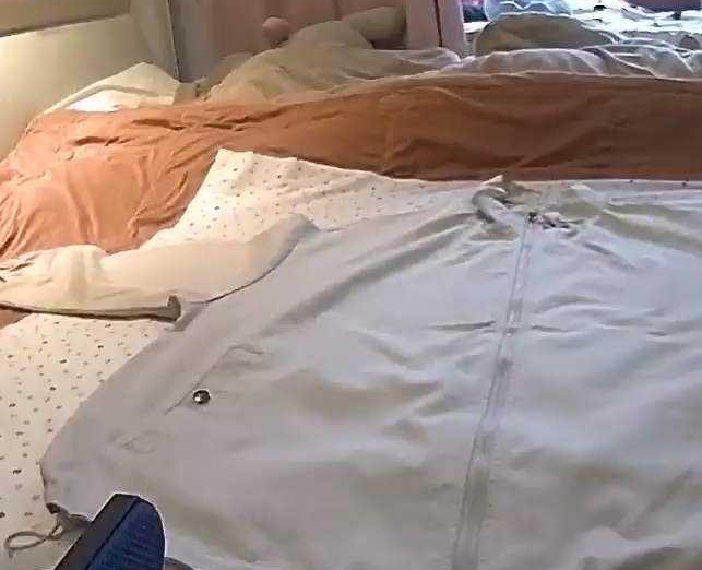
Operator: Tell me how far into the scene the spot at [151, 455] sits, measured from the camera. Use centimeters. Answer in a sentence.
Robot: The depth of the spot at [151, 455] is 46.3 centimeters.
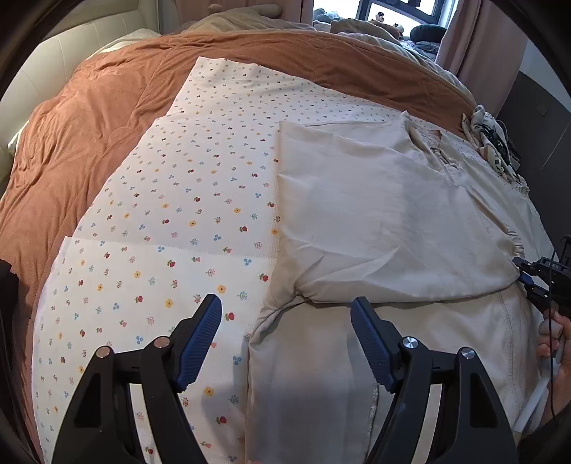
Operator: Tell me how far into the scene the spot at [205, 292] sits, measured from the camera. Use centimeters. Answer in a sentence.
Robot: The depth of the spot at [205, 292] is 16.7 centimeters.
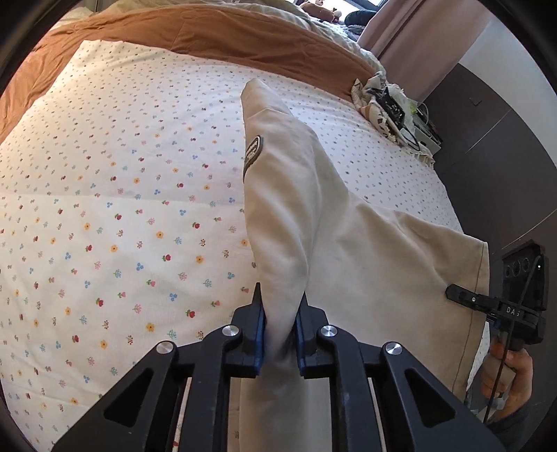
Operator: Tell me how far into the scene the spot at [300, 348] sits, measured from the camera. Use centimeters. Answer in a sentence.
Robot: The depth of the spot at [300, 348] is 7.3 centimeters.
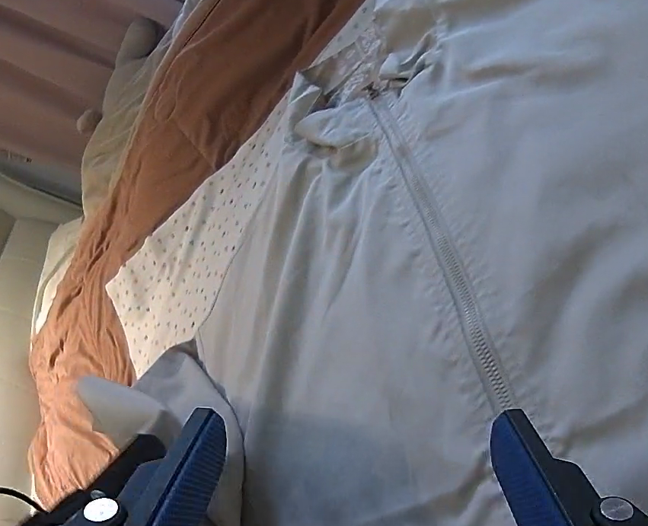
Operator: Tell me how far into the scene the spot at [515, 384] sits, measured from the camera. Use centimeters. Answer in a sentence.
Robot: The depth of the spot at [515, 384] is 18.3 centimeters.
